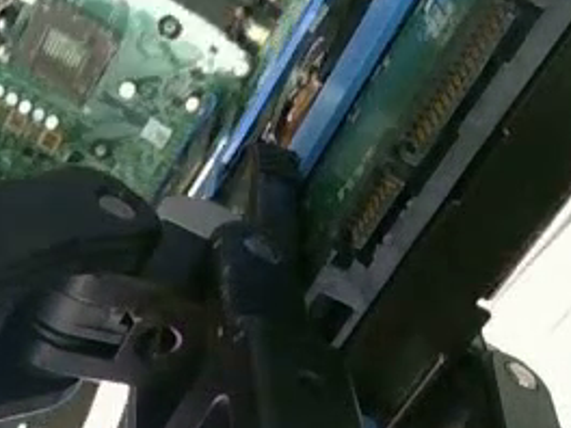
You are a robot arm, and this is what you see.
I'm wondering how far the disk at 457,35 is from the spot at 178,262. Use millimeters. Around 47 millimeters
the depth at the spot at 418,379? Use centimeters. Around 12.6 centimeters
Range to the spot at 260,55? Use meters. Around 0.416 meters
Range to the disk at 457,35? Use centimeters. Around 11.5 centimeters
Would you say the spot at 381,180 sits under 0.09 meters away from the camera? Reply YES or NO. NO
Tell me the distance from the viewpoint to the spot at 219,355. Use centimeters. Around 9.8 centimeters
